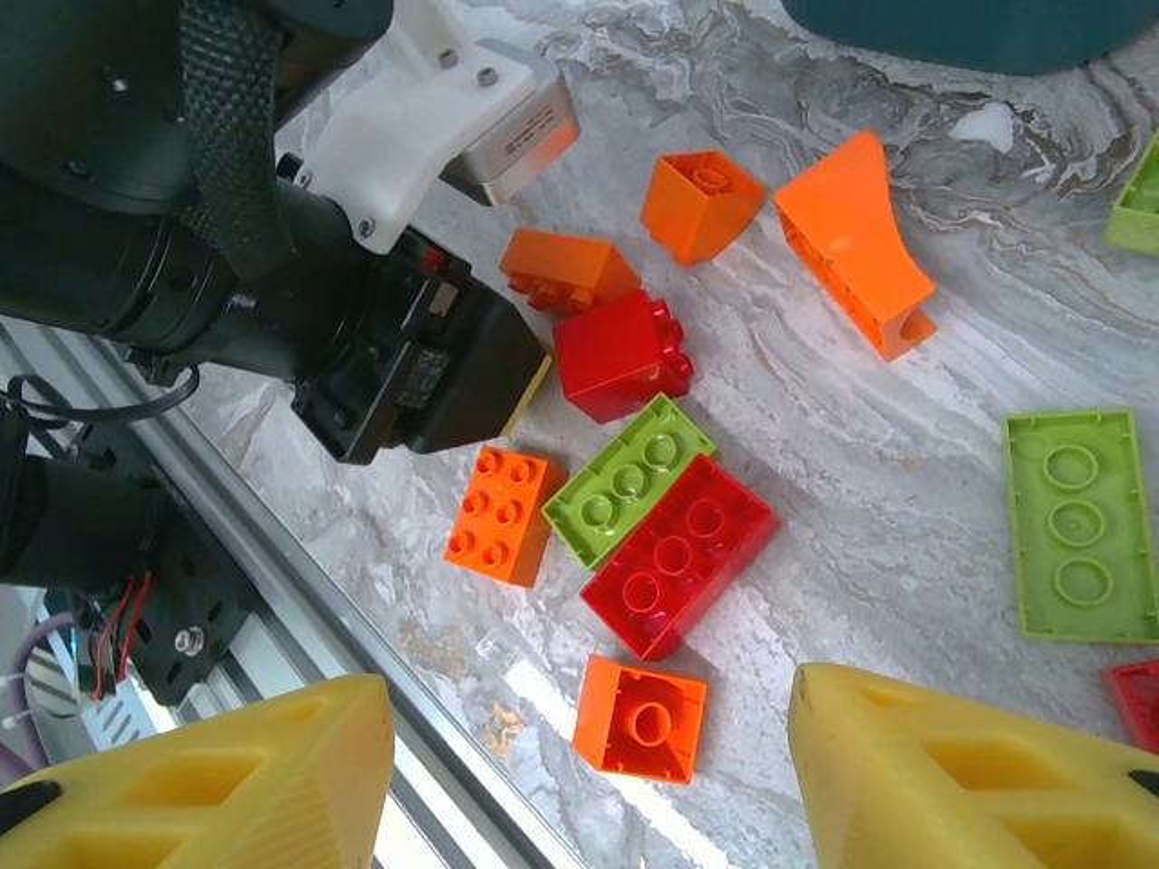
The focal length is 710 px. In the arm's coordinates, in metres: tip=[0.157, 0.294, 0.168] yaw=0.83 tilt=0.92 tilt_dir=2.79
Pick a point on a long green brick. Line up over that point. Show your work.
Long green brick: pixel (1080, 525)
Spot straight below the gripper: (806, 712)
Gap right in the image ≈ 0.082 m
Gap up in the image ≈ 0.047 m
Image right, in the arm's axes = (cos(yaw), sin(yaw)) = (cos(0.83), sin(0.83)) = (0.675, 0.738)
Image up, in the arm's axes = (-sin(yaw), cos(yaw)) = (-0.738, 0.675)
Move = gap right × image right + gap up × image up = 0.082 × (0.675, 0.738) + 0.047 × (-0.738, 0.675) = (0.021, 0.092) m
Goal = tip + move = (0.157, 0.294) + (0.021, 0.092) = (0.178, 0.386) m
Length of the move = √(0.021² + 0.092²) = 0.094 m
Lined up already (within 0.02 m)? 0.094 ≥ 0.02, so no
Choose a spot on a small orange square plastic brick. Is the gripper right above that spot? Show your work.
Small orange square plastic brick: pixel (500, 533)
Spot straight below the gripper: (806, 712)
Gap right in the image ≈ -0.100 m
Gap up in the image ≈ 0.065 m
Image right, in the arm's axes = (cos(yaw), sin(yaw)) = (cos(0.83), sin(0.83)) = (0.675, 0.738)
Image up, in the arm's axes = (-sin(yaw), cos(yaw)) = (-0.738, 0.675)
Move = gap right × image right + gap up × image up = -0.100 × (0.675, 0.738) + 0.065 × (-0.738, 0.675) = (-0.115, -0.030) m
Goal = tip + move = (0.157, 0.294) + (-0.115, -0.030) = (0.042, 0.264) m
Length of the move = √((-0.115)² + (-0.030)²) = 0.119 m
Lined up (within 0.02 m)? 0.119 ≥ 0.02, so no
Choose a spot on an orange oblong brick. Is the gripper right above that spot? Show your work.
Orange oblong brick: pixel (835, 209)
Spot straight below the gripper: (806, 712)
Gap right in the image ≈ 0.036 m
Gap up in the image ≈ 0.153 m
Image right, in the arm's axes = (cos(yaw), sin(yaw)) = (cos(0.83), sin(0.83)) = (0.675, 0.738)
Image up, in the arm's axes = (-sin(yaw), cos(yaw)) = (-0.738, 0.675)
Move = gap right × image right + gap up × image up = 0.036 × (0.675, 0.738) + 0.153 × (-0.738, 0.675) = (-0.089, 0.130) m
Goal = tip + move = (0.157, 0.294) + (-0.089, 0.130) = (0.068, 0.424) m
Length of the move = √((-0.089)² + 0.130²) = 0.158 m
Lined up (within 0.02 m)? 0.158 ≥ 0.02, so no
